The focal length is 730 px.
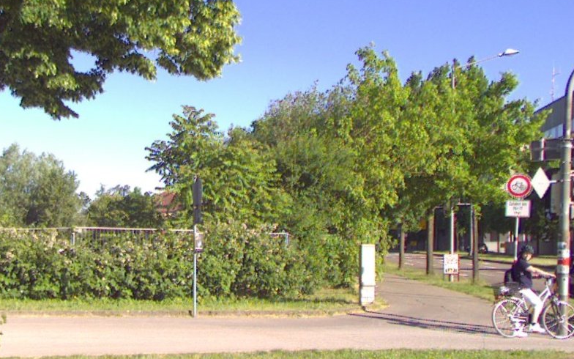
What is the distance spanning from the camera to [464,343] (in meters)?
12.6

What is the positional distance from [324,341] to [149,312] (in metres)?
4.16

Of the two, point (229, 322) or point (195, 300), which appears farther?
point (195, 300)

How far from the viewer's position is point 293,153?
80.1ft

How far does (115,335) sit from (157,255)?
8132 millimetres

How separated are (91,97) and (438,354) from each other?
5770mm

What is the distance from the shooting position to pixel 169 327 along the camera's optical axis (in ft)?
40.3

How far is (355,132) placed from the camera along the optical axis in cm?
2961

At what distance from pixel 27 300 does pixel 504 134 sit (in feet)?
66.3

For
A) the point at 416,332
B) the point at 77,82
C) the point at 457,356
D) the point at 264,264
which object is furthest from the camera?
the point at 264,264

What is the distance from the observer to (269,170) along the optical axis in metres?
25.5

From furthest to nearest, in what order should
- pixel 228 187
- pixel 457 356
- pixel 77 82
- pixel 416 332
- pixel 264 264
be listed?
pixel 228 187, pixel 264 264, pixel 416 332, pixel 457 356, pixel 77 82

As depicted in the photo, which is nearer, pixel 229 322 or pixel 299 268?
pixel 229 322

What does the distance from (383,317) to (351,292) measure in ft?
18.7

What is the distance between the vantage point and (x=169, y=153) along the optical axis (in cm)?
2389

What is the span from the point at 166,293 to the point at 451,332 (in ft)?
24.4

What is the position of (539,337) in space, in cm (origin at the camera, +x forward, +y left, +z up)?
(1388, -432, -270)

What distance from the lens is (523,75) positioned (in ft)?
99.6

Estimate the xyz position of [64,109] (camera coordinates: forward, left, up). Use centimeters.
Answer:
(785, 244, 77)

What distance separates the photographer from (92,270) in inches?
724

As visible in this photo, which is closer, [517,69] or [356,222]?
[356,222]

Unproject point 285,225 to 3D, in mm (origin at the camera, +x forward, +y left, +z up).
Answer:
(23465, 108, -1383)

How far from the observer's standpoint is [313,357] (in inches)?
400
